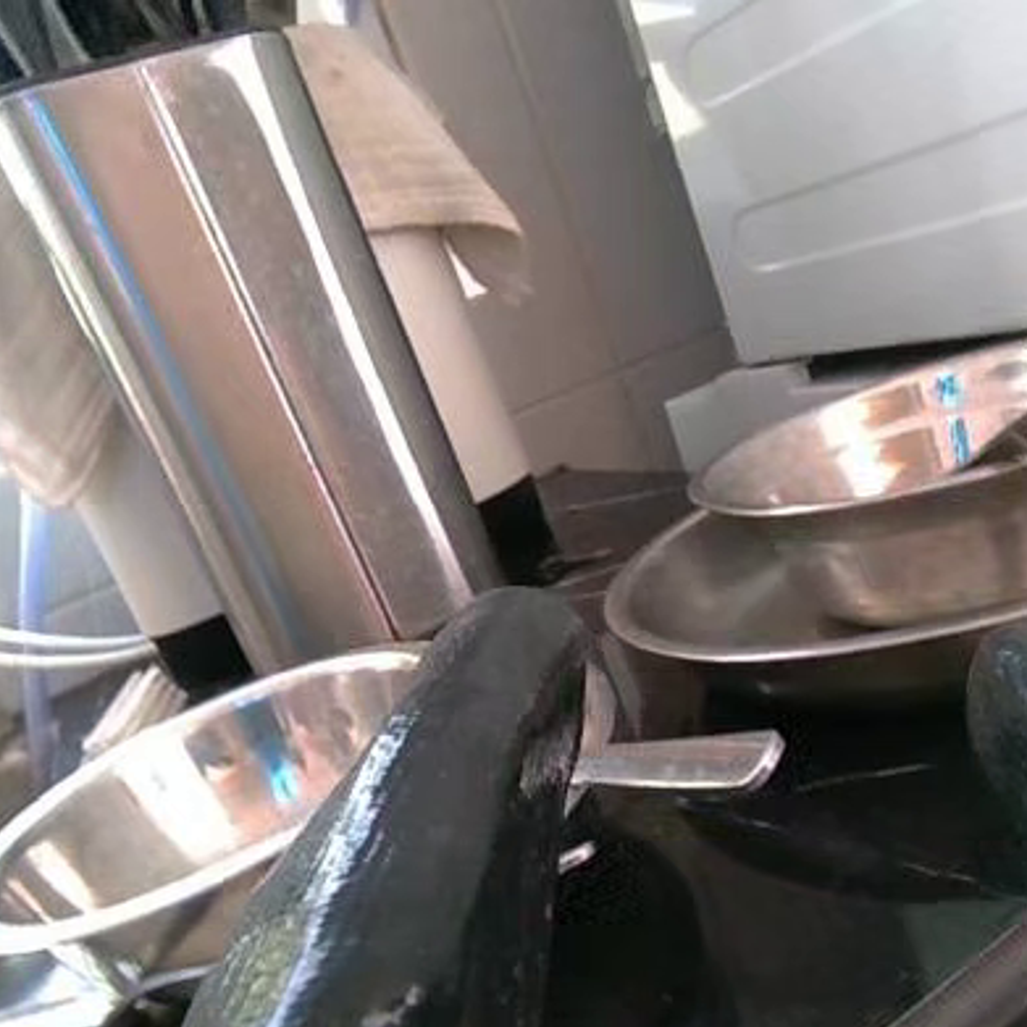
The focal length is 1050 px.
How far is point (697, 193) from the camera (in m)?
0.575
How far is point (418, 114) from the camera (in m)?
0.513
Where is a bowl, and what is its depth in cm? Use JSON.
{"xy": [127, 873], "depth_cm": 26.1}
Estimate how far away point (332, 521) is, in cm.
40.4
